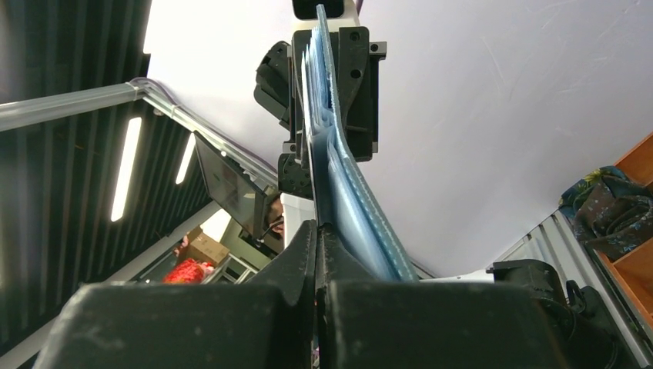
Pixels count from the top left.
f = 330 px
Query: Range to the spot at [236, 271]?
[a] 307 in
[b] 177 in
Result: b
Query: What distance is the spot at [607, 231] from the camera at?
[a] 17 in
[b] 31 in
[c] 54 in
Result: a
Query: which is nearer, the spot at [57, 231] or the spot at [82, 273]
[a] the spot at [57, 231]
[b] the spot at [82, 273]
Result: a
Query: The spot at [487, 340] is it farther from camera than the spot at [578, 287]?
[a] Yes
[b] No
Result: b
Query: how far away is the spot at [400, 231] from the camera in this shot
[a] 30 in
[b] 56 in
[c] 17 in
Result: a
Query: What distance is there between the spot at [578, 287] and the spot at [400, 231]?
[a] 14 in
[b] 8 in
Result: a
